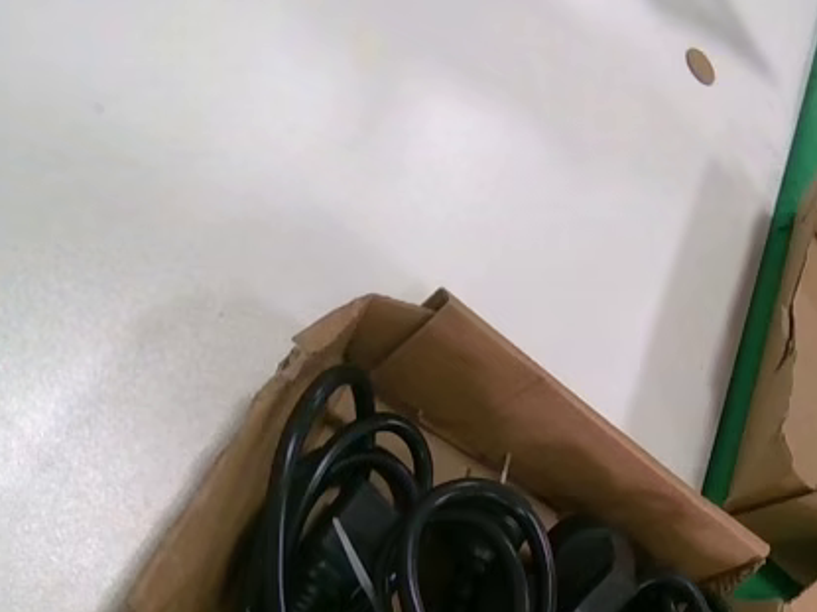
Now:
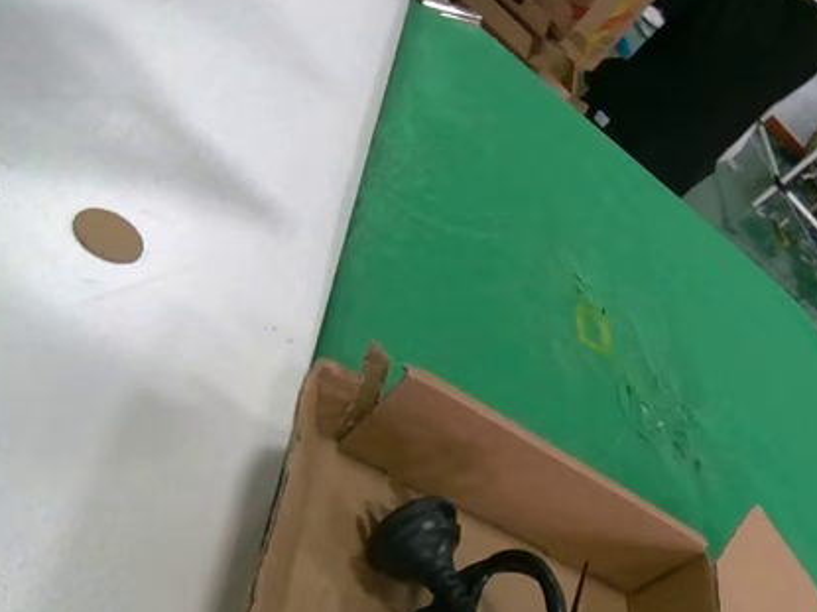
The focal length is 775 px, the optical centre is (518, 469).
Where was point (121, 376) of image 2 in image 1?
[706, 148]
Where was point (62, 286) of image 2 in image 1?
[683, 90]
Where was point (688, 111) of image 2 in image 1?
out of view
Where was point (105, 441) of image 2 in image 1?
[701, 180]
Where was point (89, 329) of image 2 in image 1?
[693, 118]
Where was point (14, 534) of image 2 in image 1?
[671, 211]
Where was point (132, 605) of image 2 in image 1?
[712, 265]
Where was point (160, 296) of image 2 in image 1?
[721, 108]
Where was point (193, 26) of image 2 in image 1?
out of view
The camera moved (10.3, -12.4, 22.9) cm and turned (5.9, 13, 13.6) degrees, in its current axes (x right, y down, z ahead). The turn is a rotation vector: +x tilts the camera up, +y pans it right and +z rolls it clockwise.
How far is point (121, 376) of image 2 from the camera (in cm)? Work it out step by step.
In image 1: (706, 148)
Lens distortion: small
With the camera's turn undone = (706, 148) rotated by (-5.9, -13, -13.6) degrees = (458, 230)
Shift in x = 458 - 121 = 337 px
Pixels from centre = 458 - 518 = -60 px
Depth = (focal length · move right - pixels from centre · move ahead) / shift = (775 · 10.3 - (-60) · 22.9) / 337 = (7982.5 - (-1374)) / 337 = 9356.5 / 337 = 27.8 cm
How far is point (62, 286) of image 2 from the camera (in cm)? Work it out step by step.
In image 1: (683, 90)
Lens distortion: small
With the camera's turn undone = (683, 90) rotated by (-5.9, -13, -13.6) degrees = (424, 181)
Shift in x = 424 - 62 = 362 px
Pixels from centre = 424 - 518 = -94 px
Depth = (focal length · move right - pixels from centre · move ahead) / shift = (775 · 10.3 - (-94) · 22.9) / 362 = (7982.5 - (-2152.6)) / 362 = 10135.1 / 362 = 28.0 cm
